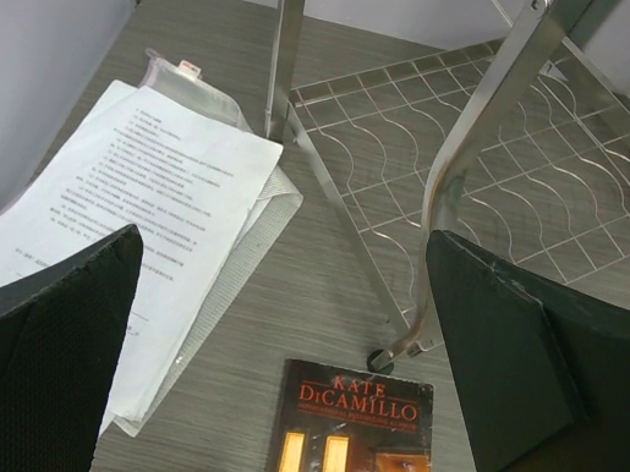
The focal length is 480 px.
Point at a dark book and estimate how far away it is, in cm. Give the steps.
Pixel: (343, 420)
Opposite edges: (277, 415), (431, 421)
Apparent size = sqrt((431 - 277)^2 + (421 - 415)^2) = 154 px
Real size ≈ 12.7 cm
Distance = focal length * real size / apparent size = 480 * 12.7 / 154 = 39.6 cm
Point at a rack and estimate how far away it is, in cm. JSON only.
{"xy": [511, 144], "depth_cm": 53.9}
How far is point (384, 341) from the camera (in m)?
0.446
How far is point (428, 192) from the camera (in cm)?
25.8
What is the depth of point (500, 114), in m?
0.205
